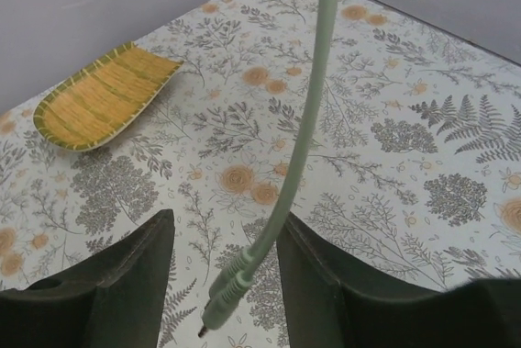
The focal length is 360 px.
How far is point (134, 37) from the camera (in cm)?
68.6
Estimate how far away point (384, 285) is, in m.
0.072
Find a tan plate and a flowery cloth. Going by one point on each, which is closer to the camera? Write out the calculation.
Tan plate: at (90, 108), depth ≈ 54.8 cm
Flowery cloth: at (412, 182), depth ≈ 38.2 cm
Depths: 38.2 < 54.8
Closer: flowery cloth
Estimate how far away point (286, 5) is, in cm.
62.3
